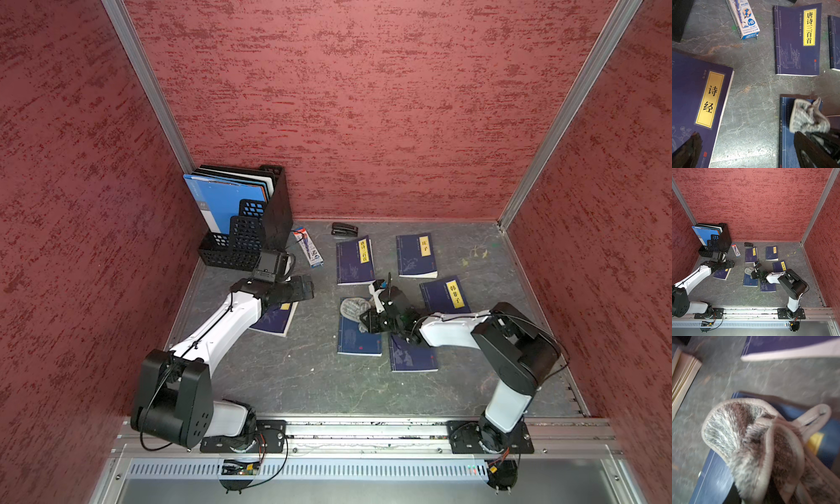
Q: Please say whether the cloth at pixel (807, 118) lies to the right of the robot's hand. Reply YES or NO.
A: YES.
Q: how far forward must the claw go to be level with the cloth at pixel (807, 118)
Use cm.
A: Approx. 10.3 centimetres.
